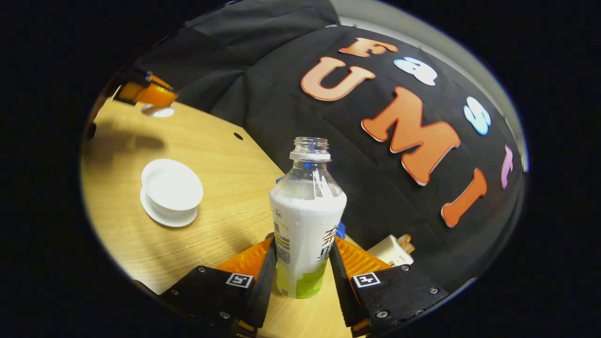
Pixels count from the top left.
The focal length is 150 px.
Any idea how far the spot at pixel <351, 79> is from the spot at pixel <403, 110> (centimetres)? Leave out the unit. Answer: 24.0
the depth at the spot at pixel <412, 247> (centimetres)? Leave out the unit. Answer: 30.3
In the actual world, the spot at pixel <412, 247> is how far from the spot at pixel <313, 230> (centimetres)? Leave out the unit. Answer: 44.6
Which has more distance from the camera: the spot at pixel <313, 230> or the spot at pixel <363, 200>? Answer: spot at pixel <363, 200>
which one closer to camera, the spot at pixel <403, 110> or the spot at pixel <312, 89>? Answer: spot at pixel <403, 110>
How far from the camera would you say the spot at pixel <351, 79> is (centimetres)? Leave out the unit. Answer: 44.9
